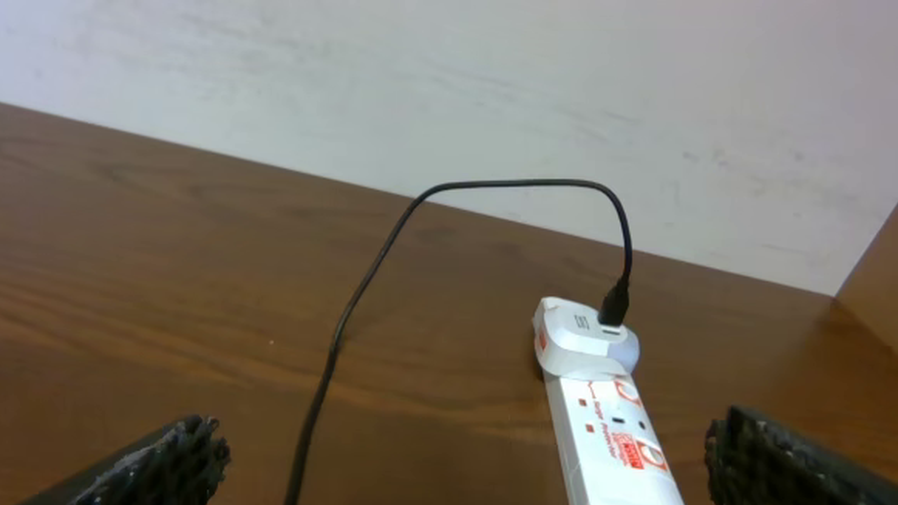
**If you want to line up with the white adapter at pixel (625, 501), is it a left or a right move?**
Right.

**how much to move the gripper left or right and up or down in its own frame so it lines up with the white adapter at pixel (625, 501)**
9.2 centimeters to the right; 15.4 centimeters down.

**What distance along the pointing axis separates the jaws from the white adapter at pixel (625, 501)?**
12.5 centimeters.

